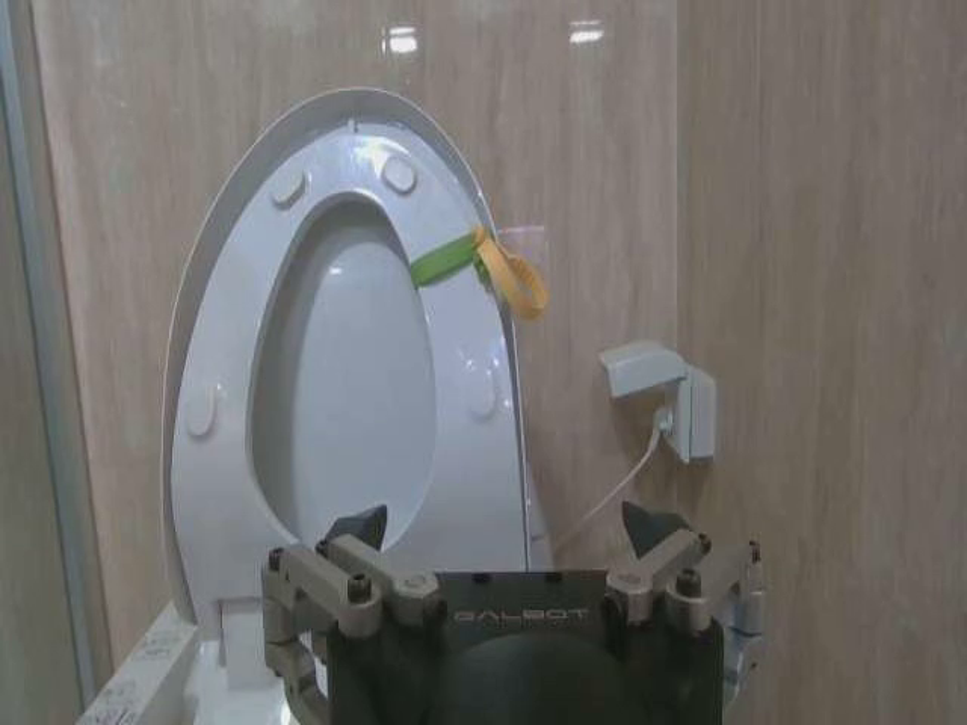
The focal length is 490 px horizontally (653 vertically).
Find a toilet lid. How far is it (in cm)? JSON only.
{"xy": [334, 388], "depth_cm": 55.2}
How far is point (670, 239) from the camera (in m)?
0.797
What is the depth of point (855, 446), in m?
0.479
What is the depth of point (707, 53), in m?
0.753
